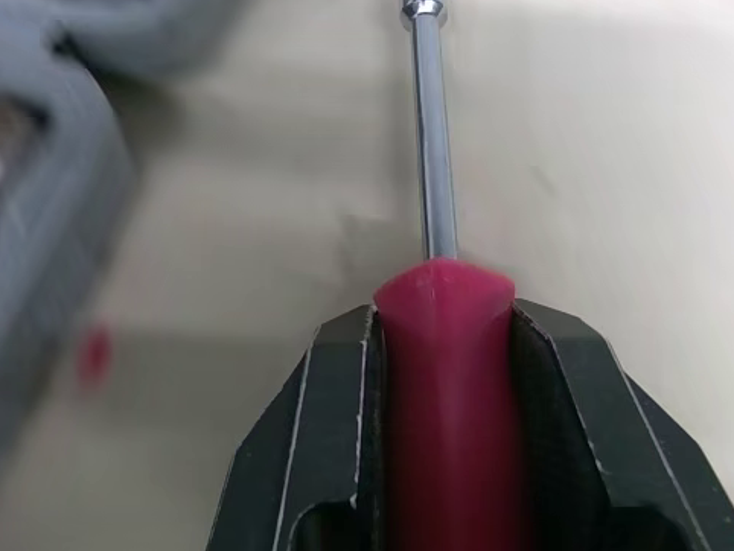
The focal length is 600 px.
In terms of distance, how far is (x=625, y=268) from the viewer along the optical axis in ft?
0.351

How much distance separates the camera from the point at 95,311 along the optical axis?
10.0cm

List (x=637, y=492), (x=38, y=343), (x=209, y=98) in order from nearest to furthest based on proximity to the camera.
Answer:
(x=637, y=492)
(x=38, y=343)
(x=209, y=98)

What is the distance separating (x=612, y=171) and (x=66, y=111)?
0.327ft

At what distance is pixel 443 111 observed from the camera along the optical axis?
0.117 meters

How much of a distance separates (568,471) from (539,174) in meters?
0.066

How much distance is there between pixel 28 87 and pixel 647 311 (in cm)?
11.4

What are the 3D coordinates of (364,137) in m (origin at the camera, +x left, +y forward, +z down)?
(0.000, 0.114, -0.026)

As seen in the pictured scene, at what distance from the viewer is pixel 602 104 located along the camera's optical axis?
0.122 meters

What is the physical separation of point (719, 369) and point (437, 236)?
5.4 centimetres

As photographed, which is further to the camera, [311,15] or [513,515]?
[311,15]

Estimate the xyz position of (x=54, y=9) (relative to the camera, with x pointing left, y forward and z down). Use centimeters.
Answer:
(5.7, 11.0, -4.8)

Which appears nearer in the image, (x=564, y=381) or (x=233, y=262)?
(x=564, y=381)

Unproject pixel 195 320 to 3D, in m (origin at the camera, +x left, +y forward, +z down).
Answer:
(0.029, 0.100, 0.008)

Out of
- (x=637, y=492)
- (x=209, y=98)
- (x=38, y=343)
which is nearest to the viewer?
(x=637, y=492)

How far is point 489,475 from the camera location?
0.242 ft

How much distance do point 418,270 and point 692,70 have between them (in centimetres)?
8.3

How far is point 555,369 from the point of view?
0.228 feet

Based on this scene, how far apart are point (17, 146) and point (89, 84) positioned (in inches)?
0.67

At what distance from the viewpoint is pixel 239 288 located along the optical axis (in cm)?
10.2

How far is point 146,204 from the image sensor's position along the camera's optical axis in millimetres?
108

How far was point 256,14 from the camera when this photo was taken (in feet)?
0.410

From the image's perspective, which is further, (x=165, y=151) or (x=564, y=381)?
(x=165, y=151)
